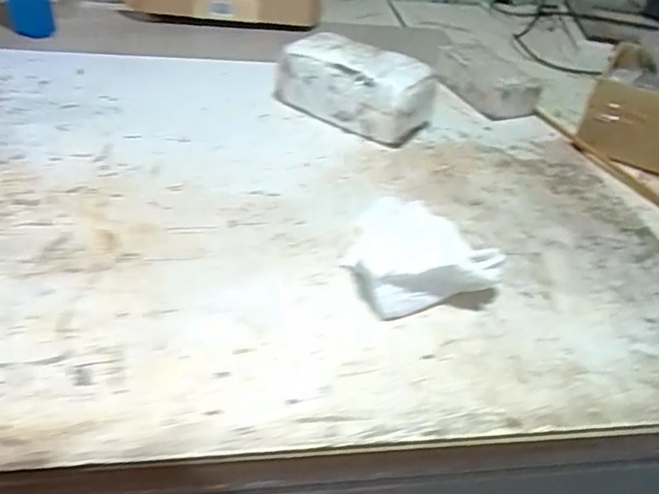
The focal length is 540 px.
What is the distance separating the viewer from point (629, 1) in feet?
5.361

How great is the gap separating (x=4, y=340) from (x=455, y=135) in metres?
0.720

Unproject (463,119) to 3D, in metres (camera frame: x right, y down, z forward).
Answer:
(0.245, -0.233, 0.979)

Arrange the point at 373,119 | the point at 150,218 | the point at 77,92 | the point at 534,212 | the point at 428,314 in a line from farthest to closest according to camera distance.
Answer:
1. the point at 77,92
2. the point at 373,119
3. the point at 534,212
4. the point at 150,218
5. the point at 428,314

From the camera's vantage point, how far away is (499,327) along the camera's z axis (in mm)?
560

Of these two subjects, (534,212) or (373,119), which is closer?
(534,212)

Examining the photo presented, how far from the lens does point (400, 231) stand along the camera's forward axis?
63.5 cm

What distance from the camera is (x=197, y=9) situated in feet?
4.283

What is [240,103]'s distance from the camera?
93.0 centimetres

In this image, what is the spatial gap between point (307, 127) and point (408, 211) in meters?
0.283

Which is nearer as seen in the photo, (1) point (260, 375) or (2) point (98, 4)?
(1) point (260, 375)

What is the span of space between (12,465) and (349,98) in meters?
0.654

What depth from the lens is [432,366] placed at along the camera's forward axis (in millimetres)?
509

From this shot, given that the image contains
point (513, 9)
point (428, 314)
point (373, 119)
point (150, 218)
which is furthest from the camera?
point (513, 9)

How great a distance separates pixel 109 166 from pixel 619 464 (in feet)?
2.290

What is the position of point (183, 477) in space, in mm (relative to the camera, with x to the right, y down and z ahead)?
(-116, 183, 424)

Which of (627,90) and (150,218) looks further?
(627,90)

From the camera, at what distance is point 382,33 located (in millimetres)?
1284

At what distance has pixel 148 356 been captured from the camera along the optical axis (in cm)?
48.8

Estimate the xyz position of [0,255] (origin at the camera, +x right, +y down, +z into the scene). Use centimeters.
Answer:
(-35.5, 0.9, 57.8)

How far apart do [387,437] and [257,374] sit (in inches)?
5.02

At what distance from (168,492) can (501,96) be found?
809mm

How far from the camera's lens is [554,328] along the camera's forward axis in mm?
565
